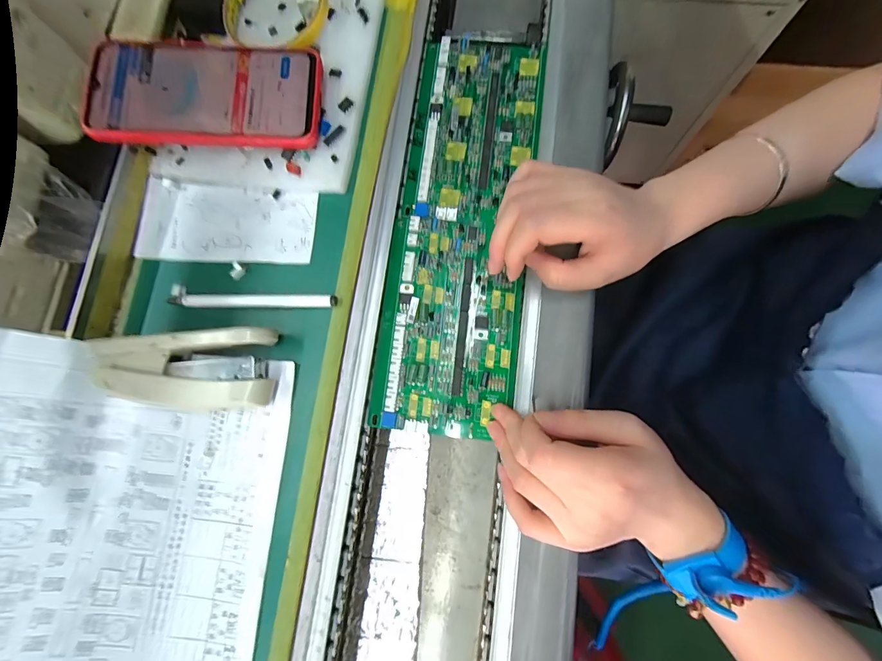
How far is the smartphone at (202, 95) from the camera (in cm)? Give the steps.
Edges: (85, 90), (322, 98)
Real size across the view ~ 17.1 cm
Size in the image = sqrt((322 - 85)**2 + (98 - 90)**2) = 237 px
Focal length ~ 410 px
Depth = focal length * real size / size in the image = 410 * 17.1 / 237 = 29.6 cm
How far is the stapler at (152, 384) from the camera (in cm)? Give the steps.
Edges: (90, 353), (279, 337)
Real size across the view ~ 12.4 cm
Size in the image = sqrt((279 - 90)**2 + (353 - 337)**2) = 190 px
Depth = focal length * real size / size in the image = 410 * 12.4 / 190 = 26.8 cm
